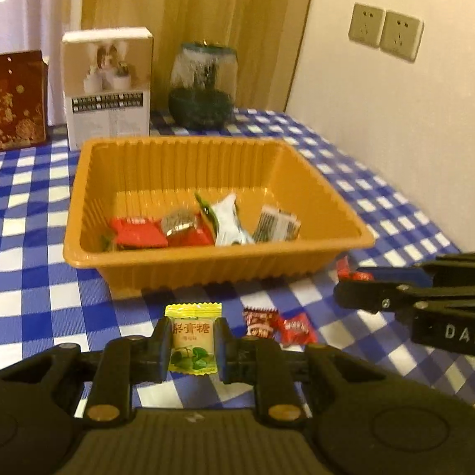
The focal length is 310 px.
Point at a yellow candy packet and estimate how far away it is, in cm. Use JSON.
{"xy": [192, 356], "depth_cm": 14.0}
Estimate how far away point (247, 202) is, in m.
0.393
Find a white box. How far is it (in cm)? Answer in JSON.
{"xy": [106, 65], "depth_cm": 37.7}
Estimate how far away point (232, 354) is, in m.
0.102
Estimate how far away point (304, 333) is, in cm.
23.8
